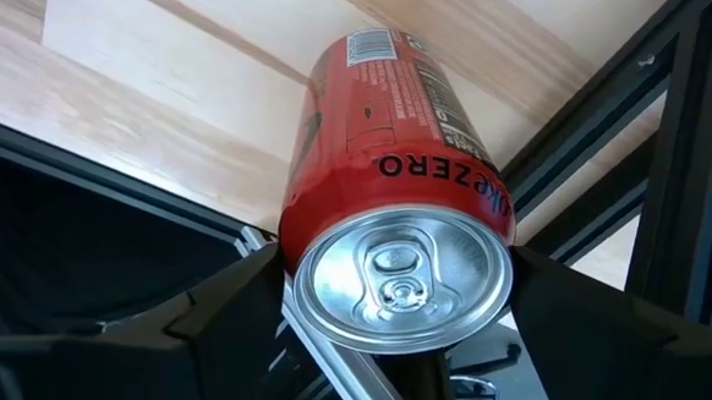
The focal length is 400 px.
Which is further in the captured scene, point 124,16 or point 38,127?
point 38,127

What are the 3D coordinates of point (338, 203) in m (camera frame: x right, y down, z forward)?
(-0.004, 0.001, 0.090)

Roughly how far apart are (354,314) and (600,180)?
0.192m

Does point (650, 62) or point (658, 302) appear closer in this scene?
point (658, 302)

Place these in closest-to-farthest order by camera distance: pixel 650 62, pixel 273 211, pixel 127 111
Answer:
pixel 650 62 < pixel 127 111 < pixel 273 211

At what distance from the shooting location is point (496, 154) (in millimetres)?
217

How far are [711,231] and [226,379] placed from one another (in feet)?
0.507

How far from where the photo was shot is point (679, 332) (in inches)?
2.44

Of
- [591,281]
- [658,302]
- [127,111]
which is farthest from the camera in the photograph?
[127,111]

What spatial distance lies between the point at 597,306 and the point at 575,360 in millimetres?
13

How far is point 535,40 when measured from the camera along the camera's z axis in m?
0.178

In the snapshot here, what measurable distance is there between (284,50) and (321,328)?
0.132 metres

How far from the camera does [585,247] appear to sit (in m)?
0.245

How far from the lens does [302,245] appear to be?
0.093 meters

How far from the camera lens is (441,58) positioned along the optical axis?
184mm

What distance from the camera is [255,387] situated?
0.084m

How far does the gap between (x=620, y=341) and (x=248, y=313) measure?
0.066m

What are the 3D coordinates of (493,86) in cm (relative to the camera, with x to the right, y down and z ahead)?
(6.7, -5.6, 19.2)

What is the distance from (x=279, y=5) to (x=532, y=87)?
0.411ft

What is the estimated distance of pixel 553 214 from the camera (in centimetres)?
24.0

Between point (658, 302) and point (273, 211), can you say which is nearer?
point (658, 302)

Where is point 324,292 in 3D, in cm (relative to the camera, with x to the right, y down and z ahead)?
(-0.8, 2.3, 9.7)

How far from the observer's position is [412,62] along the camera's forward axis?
0.134 metres
